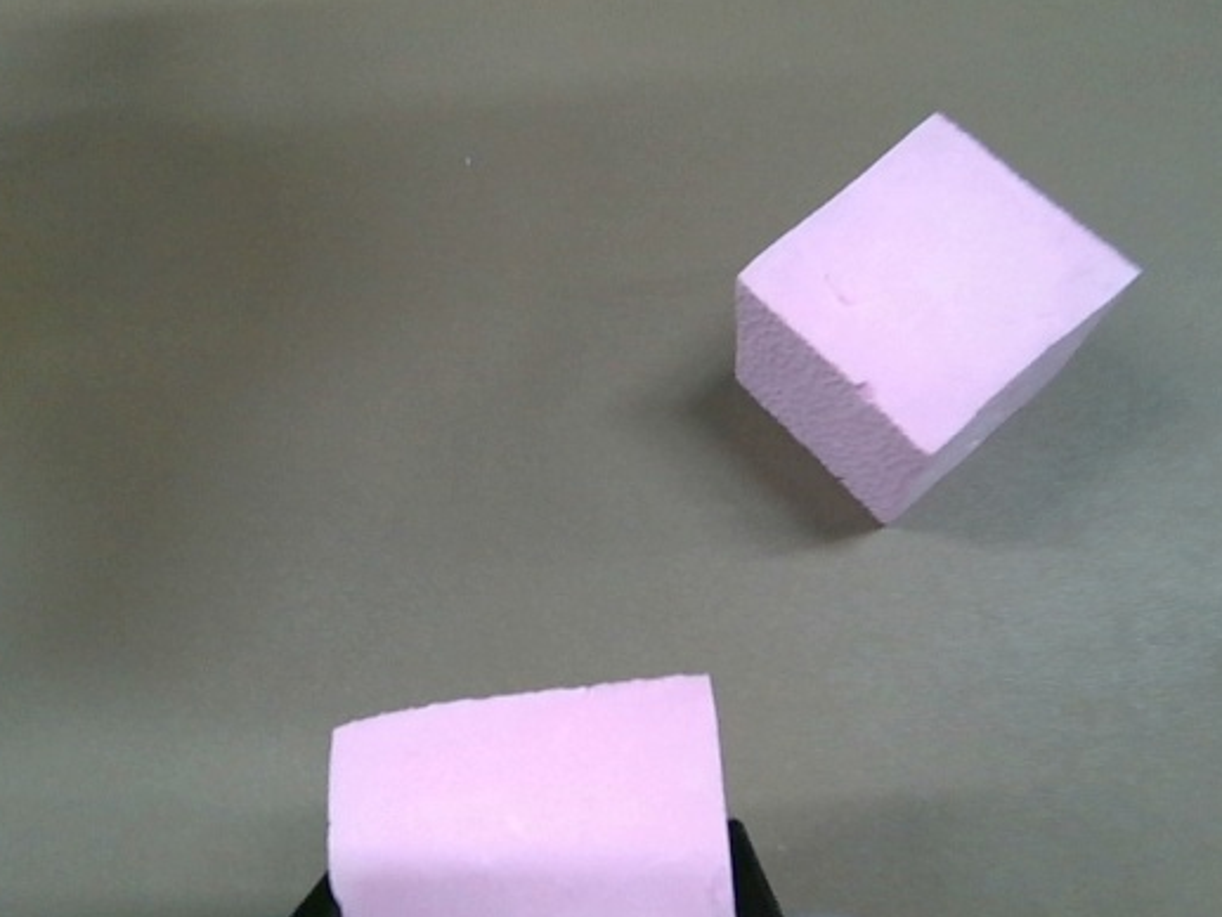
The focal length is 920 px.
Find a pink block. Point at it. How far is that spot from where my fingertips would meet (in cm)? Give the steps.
Where the fingertips would meet: at (552, 856), depth ≈ 16.4 cm
Pink block: at (908, 317), depth ≈ 19.9 cm
Forward = object depth - fingertip depth = 19.9 - 16.4 = 3.5 cm
Right of the fingertips ≈ 7.5 cm
Down from the fingertips ≈ -10.5 cm
Distance = √(forward² + right² + down²) = √(3.5² + 7.5² + (-10.5)²) = 13.4 cm
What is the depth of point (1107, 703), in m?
0.23
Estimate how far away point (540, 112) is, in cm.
29.5
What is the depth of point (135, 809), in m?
0.25
